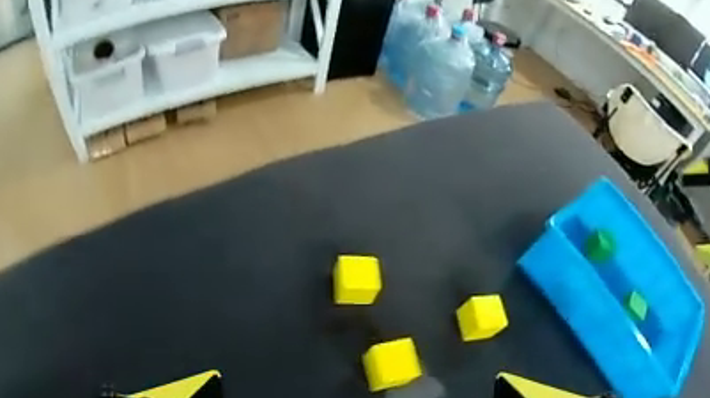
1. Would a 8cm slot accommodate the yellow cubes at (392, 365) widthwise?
Yes
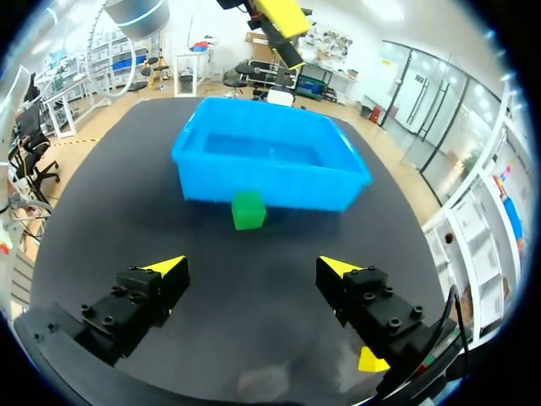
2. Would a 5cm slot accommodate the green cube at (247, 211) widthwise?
Yes
